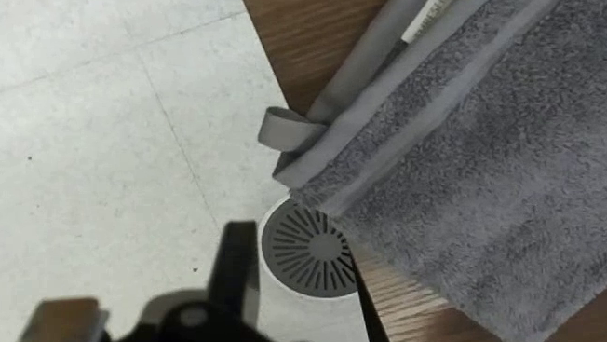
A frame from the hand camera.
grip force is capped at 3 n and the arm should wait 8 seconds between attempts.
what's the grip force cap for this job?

3 n

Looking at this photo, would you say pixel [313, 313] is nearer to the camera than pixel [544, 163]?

no

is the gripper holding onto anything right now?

it doesn't look like it's holding anything, though one dark finger reaches close to the edge of the cloth.

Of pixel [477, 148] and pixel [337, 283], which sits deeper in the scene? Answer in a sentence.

Pixel [337, 283] is deeper.

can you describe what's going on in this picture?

a folded grey towel lies over a brown wood-look surface on the right, next to a pale tiled-looking area on the left. a round slotted grey disc sits under the towel's corner, and dark, blurry gripper parts show along the bottom.

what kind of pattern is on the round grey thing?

it has dark slots spreading outward from the middle like rays.

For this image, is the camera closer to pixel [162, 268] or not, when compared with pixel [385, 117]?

no

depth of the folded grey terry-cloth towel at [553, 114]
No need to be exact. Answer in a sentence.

The folded grey terry-cloth towel at [553, 114] sits about 331 millimetres away.

